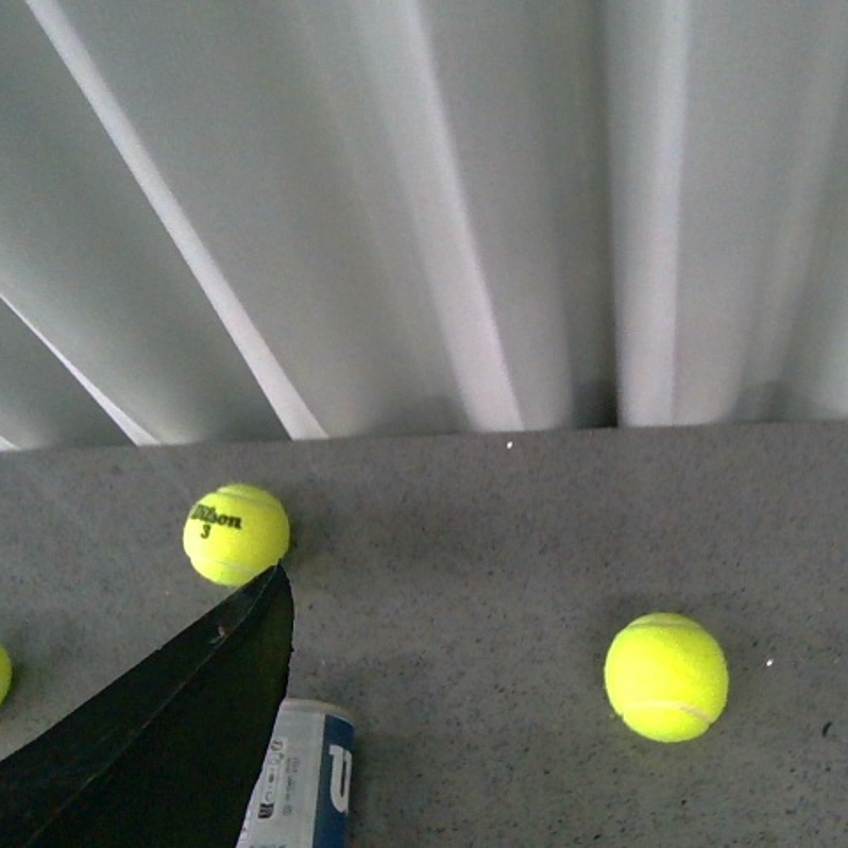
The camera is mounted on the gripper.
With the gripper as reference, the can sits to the left.
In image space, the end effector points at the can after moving down.
